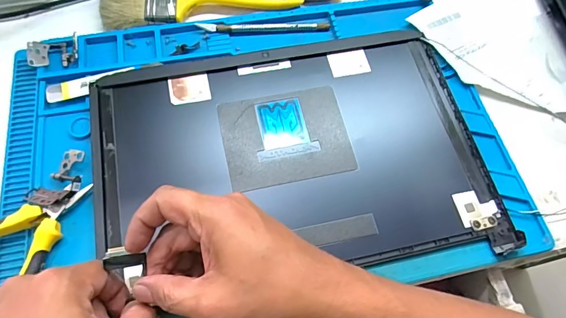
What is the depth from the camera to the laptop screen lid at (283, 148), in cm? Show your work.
Edges: (93, 180), (477, 148)
Real size parallel to the image plane ≈ 37.8 cm
Size in the image = √((477 − 93)² + (180 − 148)²) = 385 px
Focal length ≈ 380 px
Distance = focal length × real size / size in the image = 380 × 37.8 / 385 = 37.3 cm
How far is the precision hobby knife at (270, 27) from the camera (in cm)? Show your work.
Edges: (199, 27), (329, 26)
Real size parallel to the image plane ≈ 15.0 cm
Size in the image = √((329 − 199)² + (27 − 26)²) = 130 px
Distance = focal length × real size / size in the image = 380 × 15.0 / 130 = 43.8 cm
